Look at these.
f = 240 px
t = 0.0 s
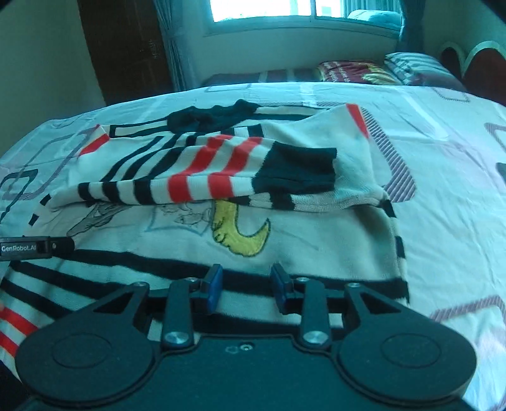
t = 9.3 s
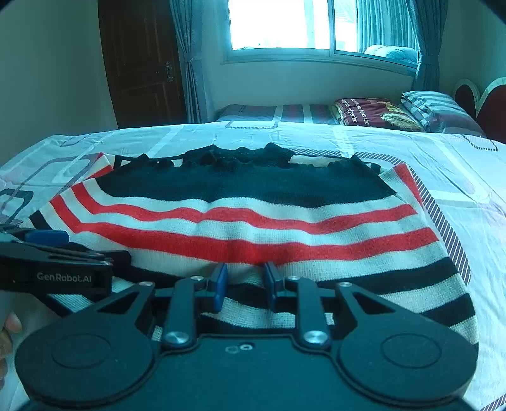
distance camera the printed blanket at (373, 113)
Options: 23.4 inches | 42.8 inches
42.8 inches
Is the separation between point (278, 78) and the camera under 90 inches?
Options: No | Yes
Yes
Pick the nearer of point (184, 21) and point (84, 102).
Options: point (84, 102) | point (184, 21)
point (184, 21)
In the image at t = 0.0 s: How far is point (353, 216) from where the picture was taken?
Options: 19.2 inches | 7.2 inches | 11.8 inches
7.2 inches
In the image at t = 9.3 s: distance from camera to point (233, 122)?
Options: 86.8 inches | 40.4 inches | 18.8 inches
18.8 inches
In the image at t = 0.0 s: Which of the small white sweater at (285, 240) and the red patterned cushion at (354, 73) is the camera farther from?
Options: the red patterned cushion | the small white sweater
the red patterned cushion
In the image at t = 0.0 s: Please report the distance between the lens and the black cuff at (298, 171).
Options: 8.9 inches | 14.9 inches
8.9 inches
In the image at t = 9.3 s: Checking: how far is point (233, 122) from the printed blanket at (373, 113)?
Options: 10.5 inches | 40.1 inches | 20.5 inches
40.1 inches
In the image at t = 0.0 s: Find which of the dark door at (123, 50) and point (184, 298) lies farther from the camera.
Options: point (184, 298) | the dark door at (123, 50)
the dark door at (123, 50)
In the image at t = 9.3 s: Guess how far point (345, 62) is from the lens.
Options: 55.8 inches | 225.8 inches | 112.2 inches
55.8 inches
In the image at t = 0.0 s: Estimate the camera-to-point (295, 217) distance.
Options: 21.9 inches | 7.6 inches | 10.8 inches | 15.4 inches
7.6 inches
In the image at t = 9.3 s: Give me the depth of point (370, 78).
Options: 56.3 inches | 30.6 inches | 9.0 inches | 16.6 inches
56.3 inches
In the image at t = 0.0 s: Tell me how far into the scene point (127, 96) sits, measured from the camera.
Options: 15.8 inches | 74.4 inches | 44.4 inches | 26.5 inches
74.4 inches
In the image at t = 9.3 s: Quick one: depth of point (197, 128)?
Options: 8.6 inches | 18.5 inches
18.5 inches
